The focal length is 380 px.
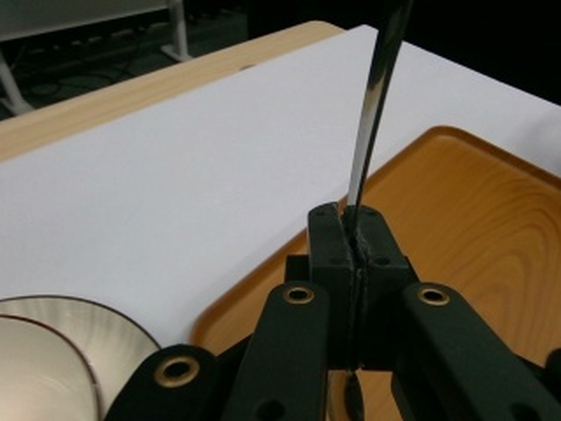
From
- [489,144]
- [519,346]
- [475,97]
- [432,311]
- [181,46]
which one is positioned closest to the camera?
[432,311]

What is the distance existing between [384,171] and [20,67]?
188.4 cm

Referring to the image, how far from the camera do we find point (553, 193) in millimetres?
371

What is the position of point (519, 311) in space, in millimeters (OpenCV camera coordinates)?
(180, 76, 272)

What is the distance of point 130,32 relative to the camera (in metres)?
2.001

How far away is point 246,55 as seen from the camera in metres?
0.576

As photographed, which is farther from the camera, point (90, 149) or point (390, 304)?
point (90, 149)

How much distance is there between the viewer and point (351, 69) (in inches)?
21.19

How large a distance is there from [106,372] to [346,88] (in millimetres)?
417

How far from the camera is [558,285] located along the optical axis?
290 millimetres

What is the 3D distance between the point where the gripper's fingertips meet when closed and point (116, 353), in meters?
0.171

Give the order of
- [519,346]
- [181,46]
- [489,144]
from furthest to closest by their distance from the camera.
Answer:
1. [181,46]
2. [489,144]
3. [519,346]

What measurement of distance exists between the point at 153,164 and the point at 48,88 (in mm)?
1568

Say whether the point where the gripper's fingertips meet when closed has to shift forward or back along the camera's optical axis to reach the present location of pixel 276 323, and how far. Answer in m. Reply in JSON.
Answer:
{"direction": "back", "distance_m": 0.048}

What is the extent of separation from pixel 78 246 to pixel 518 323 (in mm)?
330

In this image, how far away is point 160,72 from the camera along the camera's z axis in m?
0.517

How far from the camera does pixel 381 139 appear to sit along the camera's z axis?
42.3 centimetres

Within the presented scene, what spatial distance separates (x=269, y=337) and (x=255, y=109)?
1.320 feet

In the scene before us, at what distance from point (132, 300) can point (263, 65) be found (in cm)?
36.3

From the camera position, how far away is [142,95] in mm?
474

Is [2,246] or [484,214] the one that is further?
[484,214]

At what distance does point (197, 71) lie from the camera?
1.738 feet

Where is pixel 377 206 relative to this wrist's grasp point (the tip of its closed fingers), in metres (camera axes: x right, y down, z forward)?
(0.071, -0.012, 0.229)

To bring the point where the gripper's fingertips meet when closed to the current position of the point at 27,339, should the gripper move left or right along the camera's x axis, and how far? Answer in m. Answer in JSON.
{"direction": "left", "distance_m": 0.128}

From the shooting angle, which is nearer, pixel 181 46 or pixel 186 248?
pixel 186 248

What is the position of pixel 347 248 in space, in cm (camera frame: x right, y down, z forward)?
(1.6, 0.9, 8.9)

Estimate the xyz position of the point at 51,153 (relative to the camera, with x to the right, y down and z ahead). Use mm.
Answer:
(-206, -52, 359)
